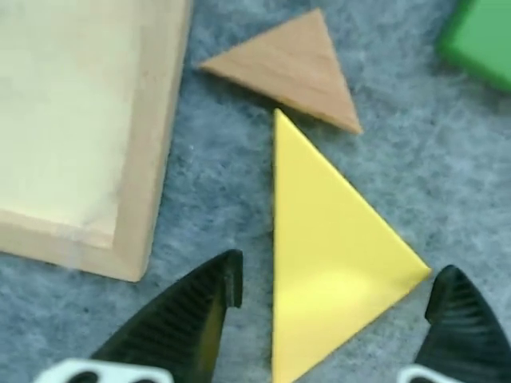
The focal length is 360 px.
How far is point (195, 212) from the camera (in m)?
0.116
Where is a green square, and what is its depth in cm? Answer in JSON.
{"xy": [478, 41], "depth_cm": 9.3}
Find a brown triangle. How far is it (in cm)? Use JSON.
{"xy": [291, 67], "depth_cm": 9.5}
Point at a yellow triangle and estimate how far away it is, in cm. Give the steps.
Position in the image: (318, 231)
Edge pixels: (274, 246), (410, 247)
Size in pixels = sqrt((410 - 274)^2 + (247 - 246)^2) = 136 px
Actual size: about 4.2 cm
Depth = focal length * actual size / size in pixels = 360 * 4.2 / 136 = 11.1 cm
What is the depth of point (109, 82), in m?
0.102
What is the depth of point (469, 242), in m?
0.118
